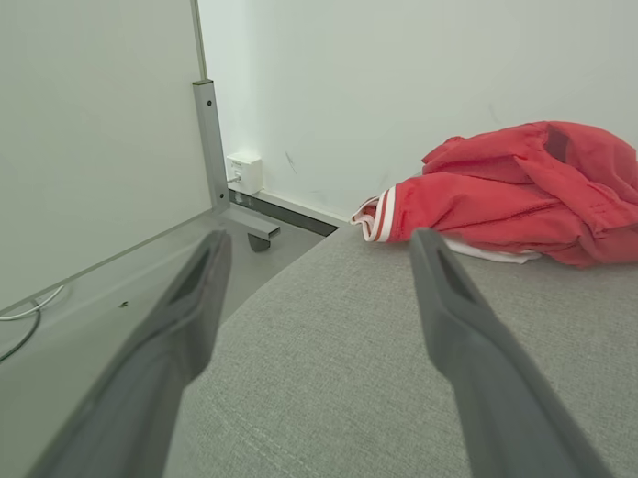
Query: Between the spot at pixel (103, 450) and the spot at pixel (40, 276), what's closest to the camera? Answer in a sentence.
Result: Comparing how far the spot at pixel (103, 450) and the spot at pixel (40, 276) are from the camera, the nearer is the spot at pixel (103, 450).
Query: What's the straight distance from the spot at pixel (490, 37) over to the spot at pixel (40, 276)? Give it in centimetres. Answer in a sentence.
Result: The distance of the spot at pixel (490, 37) from the spot at pixel (40, 276) is about 85.5 cm.
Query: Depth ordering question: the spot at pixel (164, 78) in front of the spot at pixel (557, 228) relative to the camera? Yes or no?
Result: No.
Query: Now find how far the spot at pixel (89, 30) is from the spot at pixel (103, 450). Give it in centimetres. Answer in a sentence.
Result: The vector from the spot at pixel (103, 450) to the spot at pixel (89, 30) has a length of 84.4 cm.
